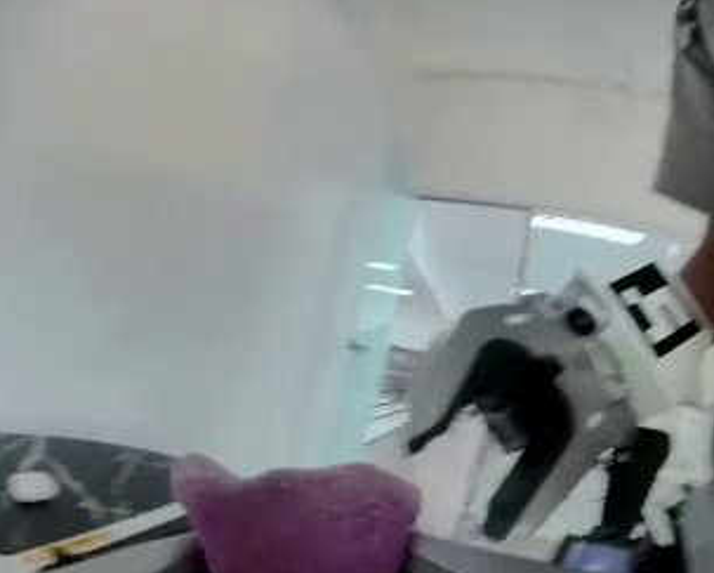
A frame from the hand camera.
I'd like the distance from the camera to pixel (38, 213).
58.9 cm
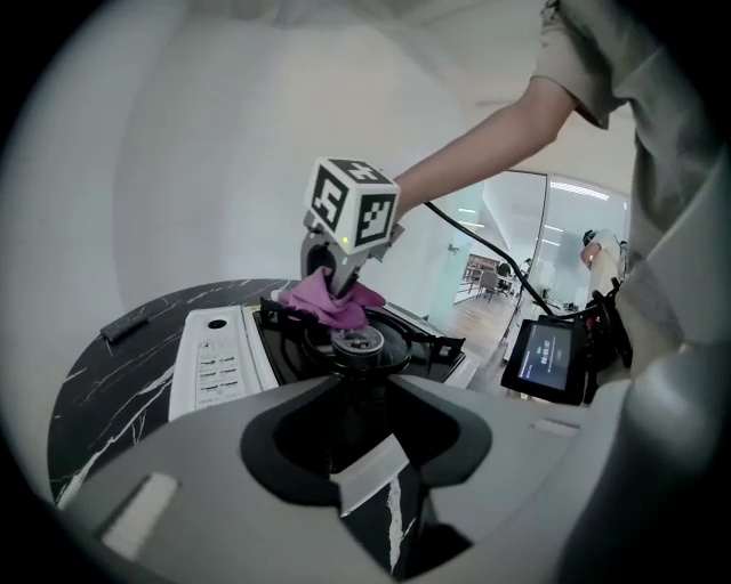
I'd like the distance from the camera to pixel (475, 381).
129.9 cm
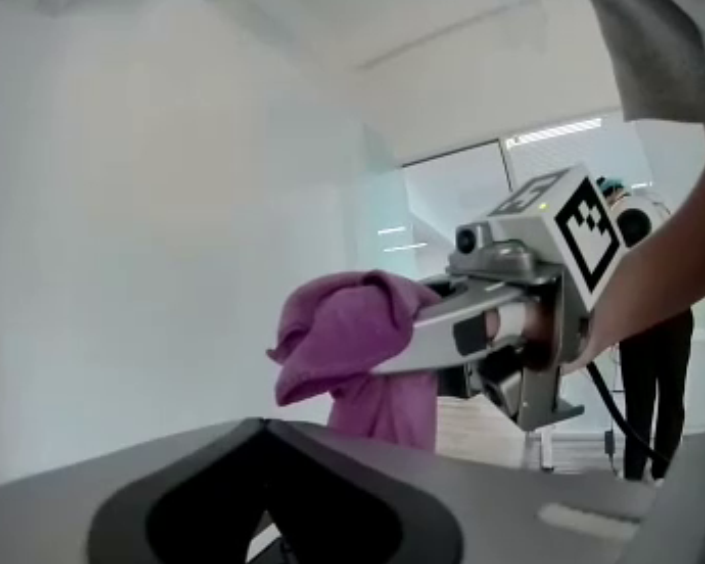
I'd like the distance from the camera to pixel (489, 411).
307.6 cm
